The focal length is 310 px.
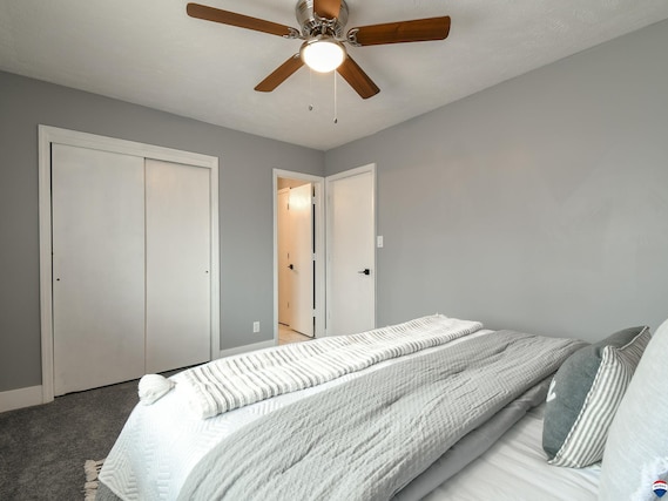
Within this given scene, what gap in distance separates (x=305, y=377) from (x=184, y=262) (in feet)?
7.82

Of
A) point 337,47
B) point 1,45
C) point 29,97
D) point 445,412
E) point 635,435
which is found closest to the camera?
point 635,435

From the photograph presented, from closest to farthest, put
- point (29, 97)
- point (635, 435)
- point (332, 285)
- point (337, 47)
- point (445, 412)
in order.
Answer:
1. point (635, 435)
2. point (445, 412)
3. point (337, 47)
4. point (29, 97)
5. point (332, 285)

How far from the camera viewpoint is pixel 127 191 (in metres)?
2.84

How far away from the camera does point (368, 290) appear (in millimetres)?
3513

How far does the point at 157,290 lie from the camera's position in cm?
299

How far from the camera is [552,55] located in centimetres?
203

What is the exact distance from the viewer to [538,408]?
108cm

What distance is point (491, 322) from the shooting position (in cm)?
244

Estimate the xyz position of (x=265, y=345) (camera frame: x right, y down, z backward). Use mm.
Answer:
(-764, 1078, -3589)

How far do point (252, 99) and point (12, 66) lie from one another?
5.26 ft

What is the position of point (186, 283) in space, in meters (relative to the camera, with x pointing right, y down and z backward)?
(-1.44, 0.32, -3.13)

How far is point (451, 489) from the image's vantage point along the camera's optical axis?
0.73 meters

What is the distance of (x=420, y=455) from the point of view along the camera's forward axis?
0.73m

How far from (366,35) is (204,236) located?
7.92ft

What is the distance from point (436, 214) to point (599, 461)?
228 centimetres

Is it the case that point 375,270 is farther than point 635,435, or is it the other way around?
point 375,270

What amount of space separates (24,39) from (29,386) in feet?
7.81

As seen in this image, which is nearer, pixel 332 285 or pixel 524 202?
pixel 524 202

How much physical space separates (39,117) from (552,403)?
11.7 feet

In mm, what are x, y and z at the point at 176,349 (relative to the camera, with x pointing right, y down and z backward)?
(-1505, 948, -3081)

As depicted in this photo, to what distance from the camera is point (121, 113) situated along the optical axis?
9.10 ft

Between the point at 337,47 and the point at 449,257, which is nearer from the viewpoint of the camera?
the point at 337,47
